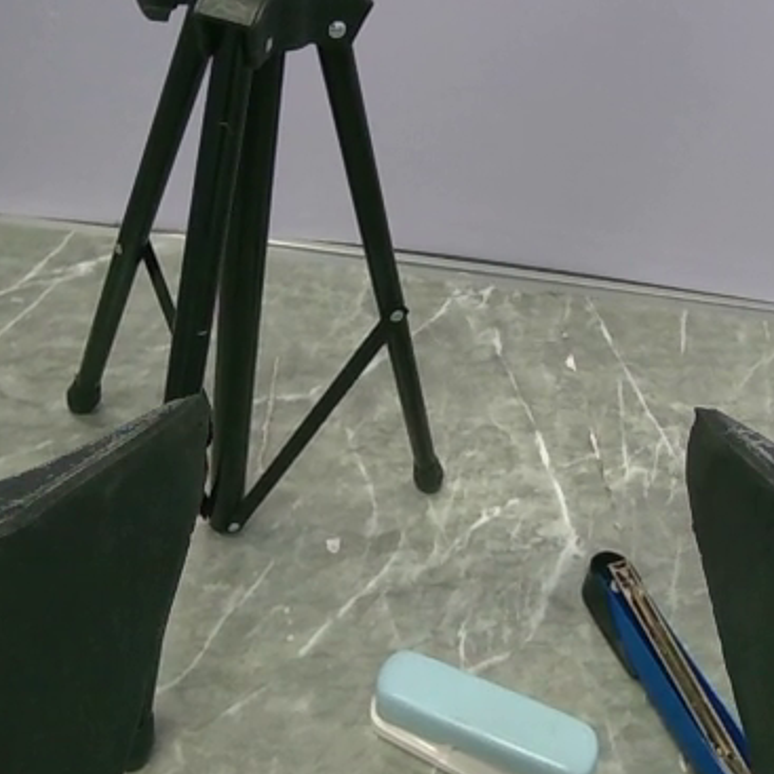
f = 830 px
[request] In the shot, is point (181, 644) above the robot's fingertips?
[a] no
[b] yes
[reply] a
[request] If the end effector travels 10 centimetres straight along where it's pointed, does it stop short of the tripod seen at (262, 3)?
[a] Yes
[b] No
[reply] a
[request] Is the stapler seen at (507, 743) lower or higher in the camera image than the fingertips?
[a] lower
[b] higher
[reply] a
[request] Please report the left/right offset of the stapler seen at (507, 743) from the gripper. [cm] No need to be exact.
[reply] right by 2 centimetres
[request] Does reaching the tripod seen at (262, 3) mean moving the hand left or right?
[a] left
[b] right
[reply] a
